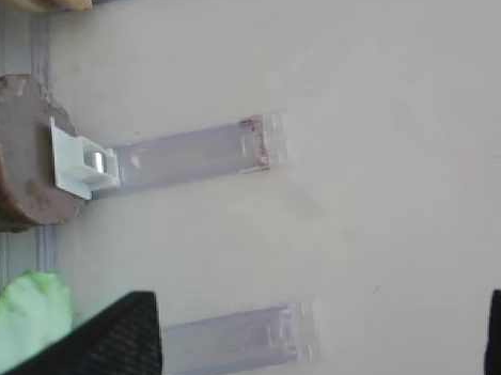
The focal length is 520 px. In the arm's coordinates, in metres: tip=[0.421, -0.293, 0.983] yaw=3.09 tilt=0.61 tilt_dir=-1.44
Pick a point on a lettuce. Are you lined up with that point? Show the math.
Lettuce: at (22, 321)
Where the gripper would land if lowered vertically: (361, 331)
Error right in the picture: about -0.163 m
Error up in the picture: about 0.005 m
Picture right, in the arm's axes = (cos(yaw), sin(yaw)) = (cos(3.09), sin(3.09)) = (-0.999, 0.052)
Picture up, in the arm's axes = (-sin(yaw), cos(yaw)) = (-0.052, -0.999)
Move = error right * picture right + error up * picture up = -0.163 * (-0.999, 0.052) + 0.005 * (-0.052, -0.999) = (0.163, -0.013) m
Target = tip + move = (0.421, -0.293) + (0.163, -0.013) = (0.584, -0.306) m
Length of the move = sqrt(0.163^2 + (-0.013)^2) = 0.164 m
Lined up (within 0.02 m)? 0.164 >= 0.02, so no
